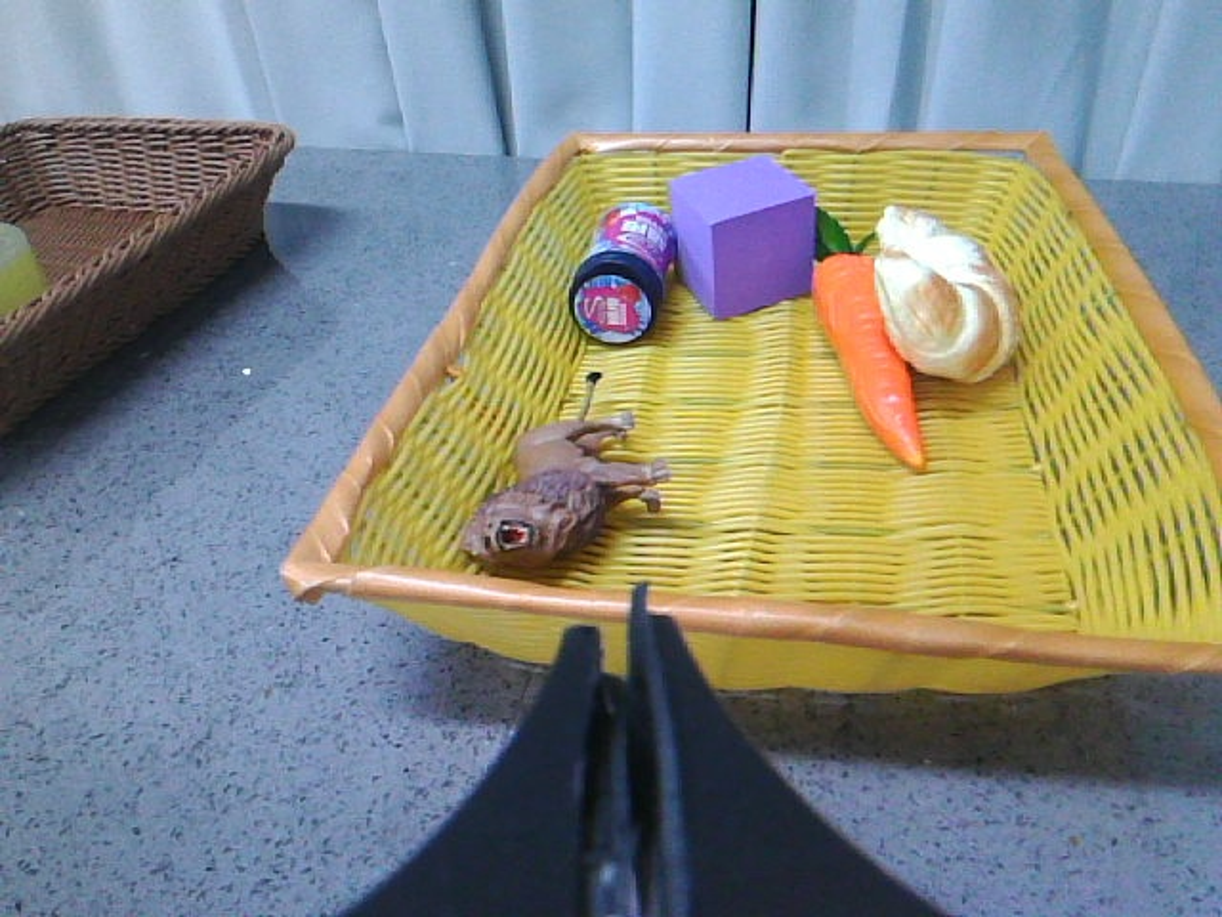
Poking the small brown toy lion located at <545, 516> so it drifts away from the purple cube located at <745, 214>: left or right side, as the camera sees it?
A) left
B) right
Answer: B) right
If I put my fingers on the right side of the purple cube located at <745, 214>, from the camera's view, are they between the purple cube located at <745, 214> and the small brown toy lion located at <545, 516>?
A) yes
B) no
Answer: B) no
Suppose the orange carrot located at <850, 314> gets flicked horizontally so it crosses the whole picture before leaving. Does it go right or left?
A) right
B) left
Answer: B) left
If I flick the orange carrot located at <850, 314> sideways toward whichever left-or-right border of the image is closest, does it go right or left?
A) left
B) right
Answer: B) right
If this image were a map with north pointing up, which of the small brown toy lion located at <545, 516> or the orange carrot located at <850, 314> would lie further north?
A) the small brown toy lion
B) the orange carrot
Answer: B) the orange carrot
